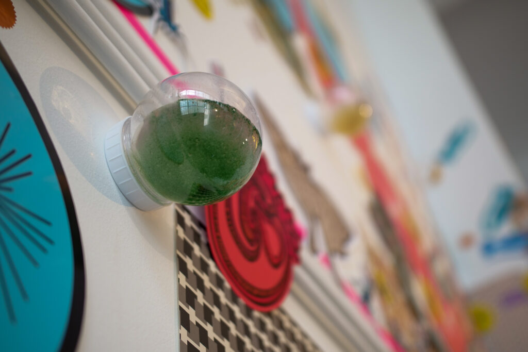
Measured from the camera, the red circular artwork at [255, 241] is 61.0cm away.
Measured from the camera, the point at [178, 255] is 51.6cm away.
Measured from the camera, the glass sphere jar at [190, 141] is 46.0cm away.
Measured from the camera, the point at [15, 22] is 46.5cm away.
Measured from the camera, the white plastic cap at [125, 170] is 48.8cm away.
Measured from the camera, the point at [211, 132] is 46.1cm away.
